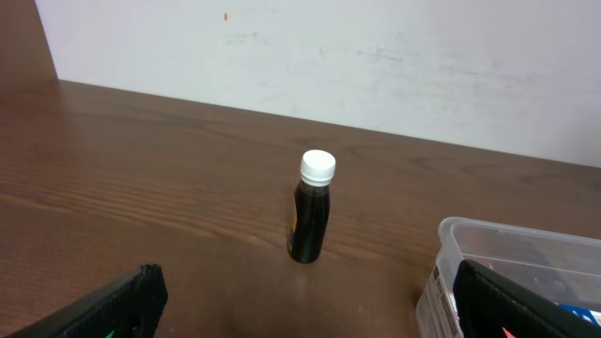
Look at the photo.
(1) Which half of the picture (left or right) would you mask so that the part of the container located at (549,261) stays visible?
Solution: Left.
(2) For someone facing the lens head-on, which arm, right or left, could reach the container located at (549,261) without crossing their body?
Solution: Left.
